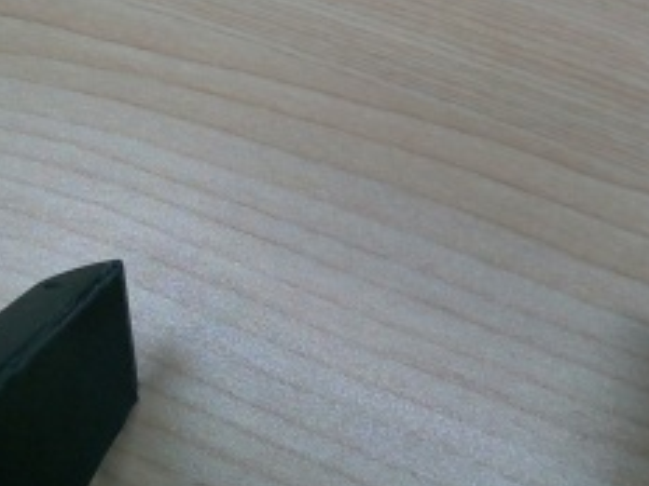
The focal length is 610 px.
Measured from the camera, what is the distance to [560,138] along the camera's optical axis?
120 mm

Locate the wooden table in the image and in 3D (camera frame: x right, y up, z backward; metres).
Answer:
(393, 93), at (0.015, 0.031, -0.127)

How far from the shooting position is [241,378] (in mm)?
101

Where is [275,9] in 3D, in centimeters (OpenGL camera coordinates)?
(-1.1, 5.4, -14.0)

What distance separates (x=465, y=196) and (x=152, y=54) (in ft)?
0.246

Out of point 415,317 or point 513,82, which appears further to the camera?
point 513,82

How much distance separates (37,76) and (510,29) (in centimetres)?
10.4

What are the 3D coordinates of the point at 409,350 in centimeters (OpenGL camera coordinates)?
(1.4, -1.8, -10.1)

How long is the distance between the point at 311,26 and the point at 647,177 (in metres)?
0.078

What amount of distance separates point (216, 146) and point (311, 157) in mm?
19

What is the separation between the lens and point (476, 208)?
11.3cm

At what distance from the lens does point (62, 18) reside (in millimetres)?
141

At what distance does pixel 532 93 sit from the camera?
0.126 m

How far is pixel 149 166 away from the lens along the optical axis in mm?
121

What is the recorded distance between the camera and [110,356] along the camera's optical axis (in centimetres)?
8.0

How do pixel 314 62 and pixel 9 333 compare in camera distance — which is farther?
pixel 314 62

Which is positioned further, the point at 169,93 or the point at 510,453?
the point at 169,93

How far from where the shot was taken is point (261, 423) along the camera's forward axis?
9.7 cm
